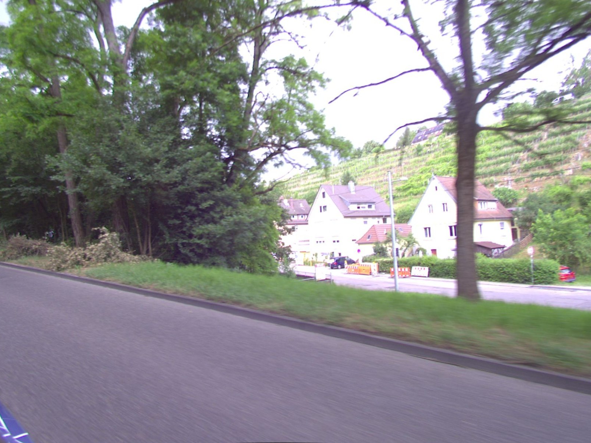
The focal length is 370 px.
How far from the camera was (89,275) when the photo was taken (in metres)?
9.88

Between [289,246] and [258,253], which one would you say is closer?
[258,253]

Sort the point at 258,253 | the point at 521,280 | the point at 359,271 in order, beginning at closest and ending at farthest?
the point at 258,253 → the point at 521,280 → the point at 359,271

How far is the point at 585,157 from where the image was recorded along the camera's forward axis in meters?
59.4

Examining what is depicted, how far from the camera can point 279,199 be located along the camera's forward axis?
3571cm

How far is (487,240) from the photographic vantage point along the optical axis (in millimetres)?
43137

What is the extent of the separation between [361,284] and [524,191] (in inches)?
1427

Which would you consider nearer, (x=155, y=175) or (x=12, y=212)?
(x=155, y=175)

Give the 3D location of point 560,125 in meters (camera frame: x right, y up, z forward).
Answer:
(5.21, 1.85, 7.45)

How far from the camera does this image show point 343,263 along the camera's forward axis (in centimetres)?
5363

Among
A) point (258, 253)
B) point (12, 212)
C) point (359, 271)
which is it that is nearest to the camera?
point (258, 253)

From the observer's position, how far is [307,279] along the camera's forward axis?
3953 cm

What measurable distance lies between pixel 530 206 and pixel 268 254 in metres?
38.9

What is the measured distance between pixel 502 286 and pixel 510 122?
1040 inches

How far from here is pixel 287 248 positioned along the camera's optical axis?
3445cm

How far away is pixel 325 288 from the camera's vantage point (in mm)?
34179

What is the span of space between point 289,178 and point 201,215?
4701mm

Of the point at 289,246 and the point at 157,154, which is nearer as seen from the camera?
the point at 157,154

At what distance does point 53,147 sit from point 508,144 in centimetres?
8403

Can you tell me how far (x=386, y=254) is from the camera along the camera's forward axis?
46.3m

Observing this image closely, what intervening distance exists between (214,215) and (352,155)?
9.61 metres

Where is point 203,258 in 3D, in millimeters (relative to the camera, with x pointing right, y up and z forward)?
(-3778, -1466, 14948)

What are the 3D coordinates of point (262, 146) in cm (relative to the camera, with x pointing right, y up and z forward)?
(-129, 281, 1422)
